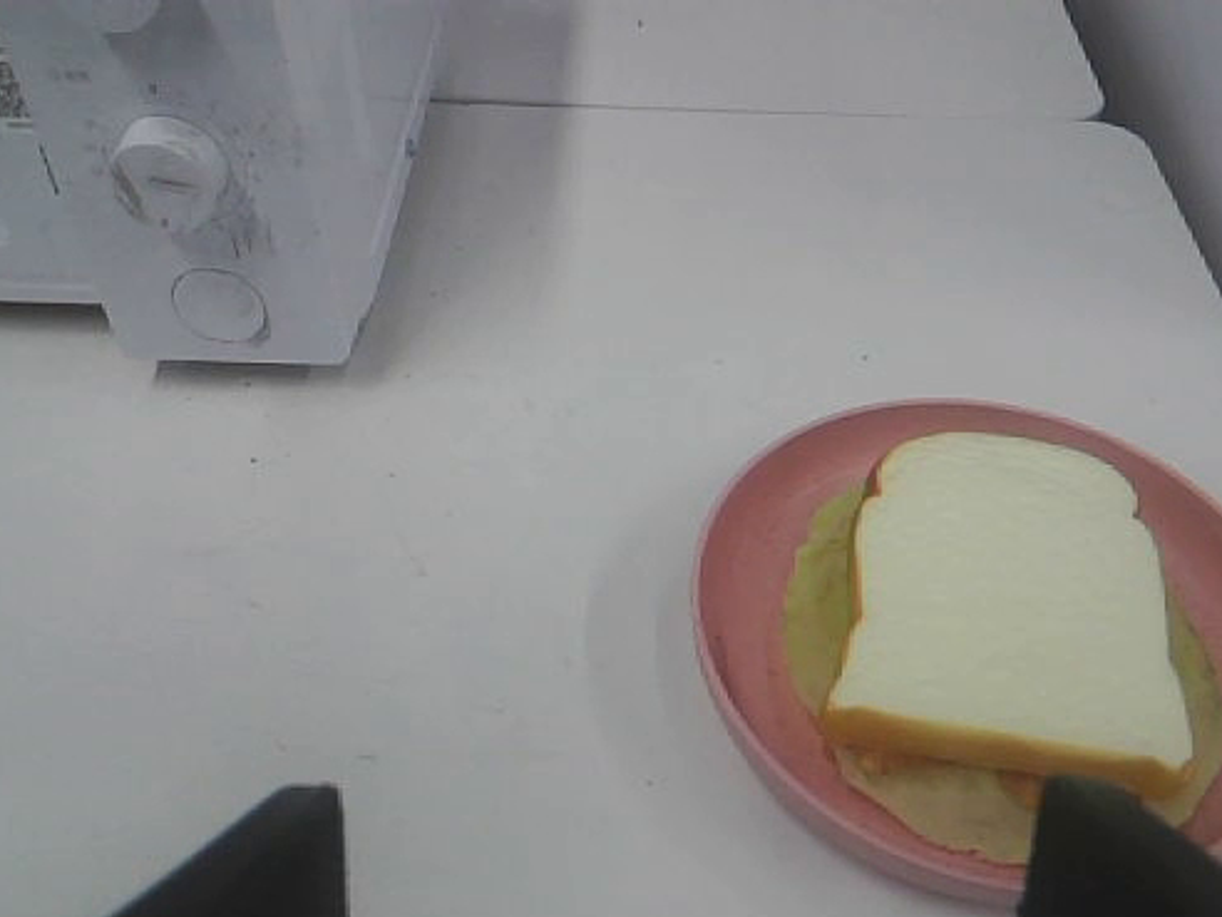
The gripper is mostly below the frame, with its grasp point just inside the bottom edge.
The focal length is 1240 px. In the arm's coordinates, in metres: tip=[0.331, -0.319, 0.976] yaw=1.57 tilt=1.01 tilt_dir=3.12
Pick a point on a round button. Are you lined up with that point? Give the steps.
Round button: at (222, 309)
Spot straight below the gripper: below the picture
Error right in the picture: about -0.168 m
Error up in the picture: about 0.330 m
Picture right, in the arm's axes = (cos(yaw), sin(yaw)) = (cos(1.57), sin(1.57)) = (0.001, 1.000)
Picture up, in the arm's axes = (-sin(yaw), cos(yaw)) = (-1.000, 0.001)
Move = error right * picture right + error up * picture up = -0.168 * (0.001, 1.000) + 0.330 * (-1.000, 0.001) = (-0.330, -0.168) m
New position = tip + move = (0.331, -0.319) + (-0.330, -0.168) = (0.001, -0.487) m
Distance to move = sqrt((-0.330)^2 + (-0.168)^2) = 0.370 m
Lined up (within 0.02 m)? 0.370 >= 0.02, so no
